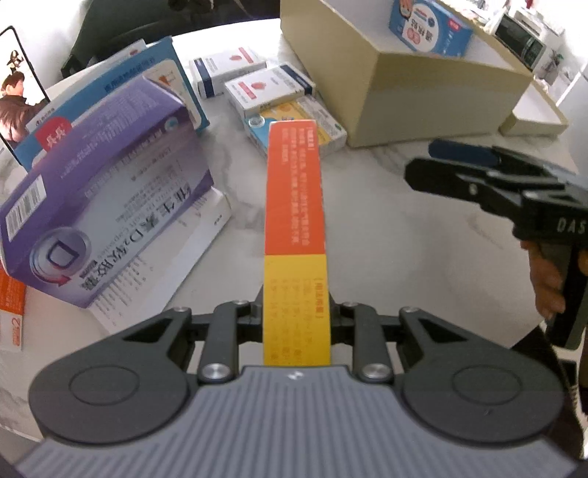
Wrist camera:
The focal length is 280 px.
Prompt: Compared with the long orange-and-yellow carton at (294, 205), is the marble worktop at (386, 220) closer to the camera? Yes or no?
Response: no

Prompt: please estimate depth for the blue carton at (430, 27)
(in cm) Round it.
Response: around 29 cm

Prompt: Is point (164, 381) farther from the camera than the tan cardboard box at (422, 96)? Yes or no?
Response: no

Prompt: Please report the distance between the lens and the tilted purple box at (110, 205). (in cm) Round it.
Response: around 12 cm

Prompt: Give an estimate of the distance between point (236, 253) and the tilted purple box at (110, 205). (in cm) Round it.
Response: around 11 cm

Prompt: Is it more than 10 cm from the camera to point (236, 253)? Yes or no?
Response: yes

